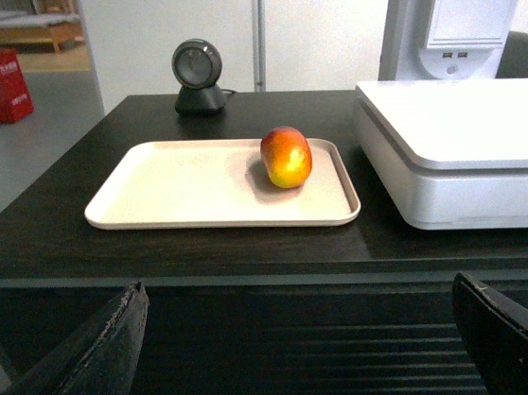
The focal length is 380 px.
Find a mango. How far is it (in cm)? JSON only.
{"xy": [285, 155], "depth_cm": 44.2}
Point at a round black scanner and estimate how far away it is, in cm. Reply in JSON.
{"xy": [199, 74], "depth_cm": 70.2}
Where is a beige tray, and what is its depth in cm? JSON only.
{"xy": [189, 188], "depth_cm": 47.4}
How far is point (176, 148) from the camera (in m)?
0.58
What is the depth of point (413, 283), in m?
0.36
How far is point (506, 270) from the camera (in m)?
0.35
